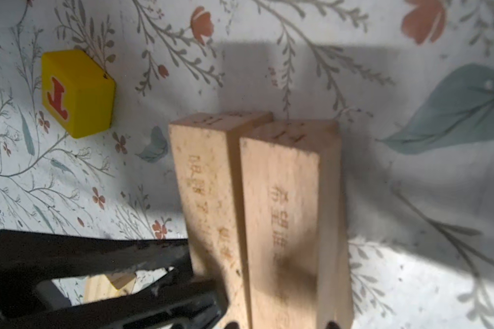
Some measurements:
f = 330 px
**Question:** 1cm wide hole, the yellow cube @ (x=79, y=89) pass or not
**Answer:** no

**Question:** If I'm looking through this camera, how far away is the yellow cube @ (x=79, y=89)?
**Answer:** 149mm

